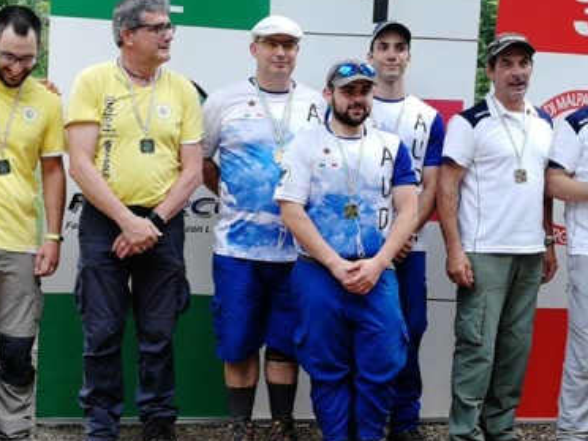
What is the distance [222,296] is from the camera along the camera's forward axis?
452cm

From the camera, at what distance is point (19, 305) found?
4.23 meters

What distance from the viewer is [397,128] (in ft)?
15.3

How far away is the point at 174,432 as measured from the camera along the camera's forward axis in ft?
15.4

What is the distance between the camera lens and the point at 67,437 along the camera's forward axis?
495 centimetres

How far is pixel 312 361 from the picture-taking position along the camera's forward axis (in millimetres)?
4252

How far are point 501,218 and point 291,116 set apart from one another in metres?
1.10

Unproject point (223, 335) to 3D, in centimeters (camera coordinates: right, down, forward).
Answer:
(-33, 55, 454)

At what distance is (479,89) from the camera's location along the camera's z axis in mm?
13822

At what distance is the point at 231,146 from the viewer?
4.50 m

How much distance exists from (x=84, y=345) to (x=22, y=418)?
432mm

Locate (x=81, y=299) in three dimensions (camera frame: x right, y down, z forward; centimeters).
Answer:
(-97, 36, 437)

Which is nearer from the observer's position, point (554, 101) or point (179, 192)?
point (179, 192)

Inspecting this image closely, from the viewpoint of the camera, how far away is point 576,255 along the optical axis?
4.65m

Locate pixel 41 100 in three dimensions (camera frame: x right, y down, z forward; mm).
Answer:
(-1121, -534, 4236)

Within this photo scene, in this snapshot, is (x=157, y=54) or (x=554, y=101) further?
(x=554, y=101)

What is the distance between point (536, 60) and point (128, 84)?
2.24m

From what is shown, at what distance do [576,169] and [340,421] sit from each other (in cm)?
164

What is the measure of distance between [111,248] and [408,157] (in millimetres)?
1405

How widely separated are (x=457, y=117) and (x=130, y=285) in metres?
1.76

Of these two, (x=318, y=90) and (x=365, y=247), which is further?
(x=318, y=90)
